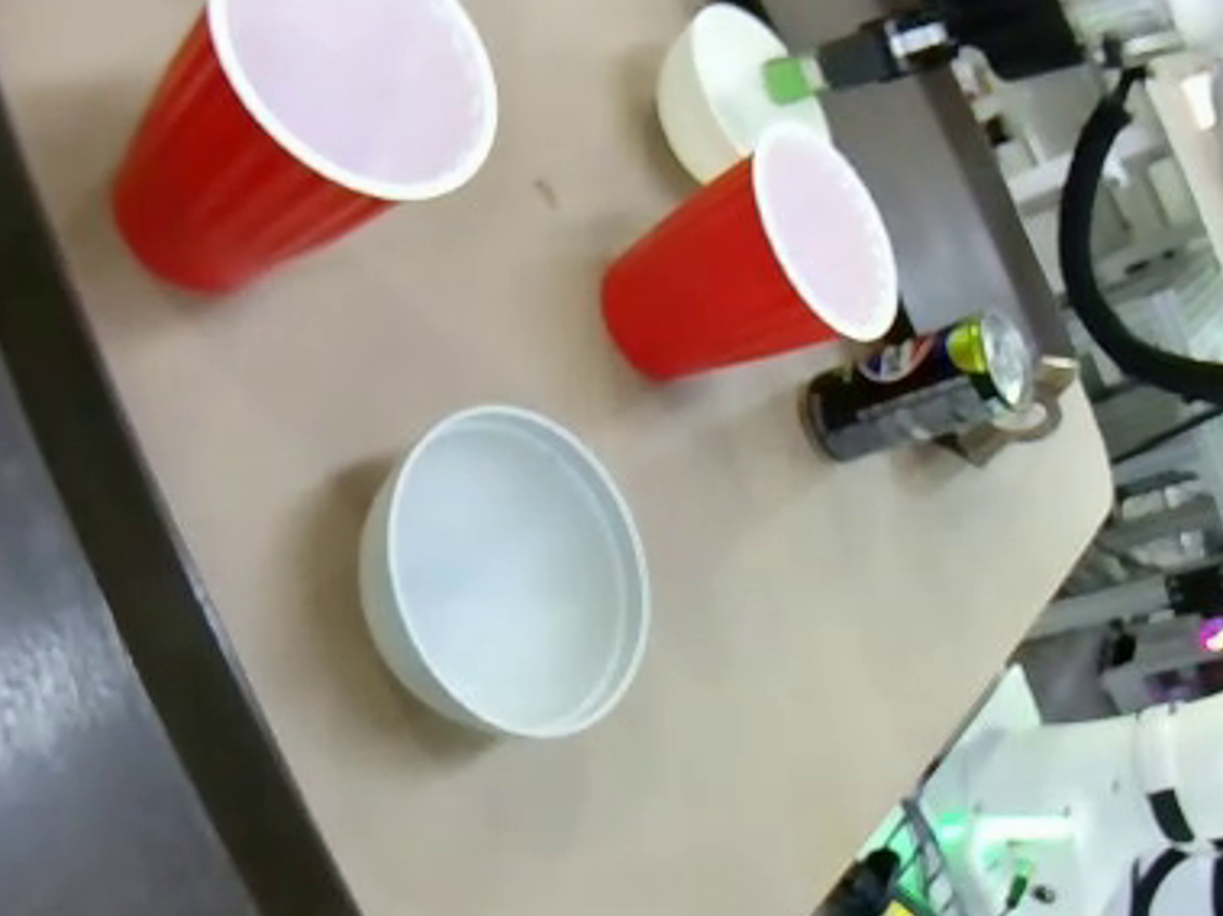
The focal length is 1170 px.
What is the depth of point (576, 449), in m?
0.435
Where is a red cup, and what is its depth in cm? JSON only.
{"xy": [327, 98], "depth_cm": 34.8}
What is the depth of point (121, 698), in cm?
34.4
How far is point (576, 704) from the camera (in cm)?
41.9
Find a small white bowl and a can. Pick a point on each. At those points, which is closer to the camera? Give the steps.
Small white bowl: pixel (505, 595), depth ≈ 43.4 cm
Can: pixel (943, 385), depth ≈ 54.8 cm
Depths: 43.4 < 54.8
Closer to the camera: small white bowl
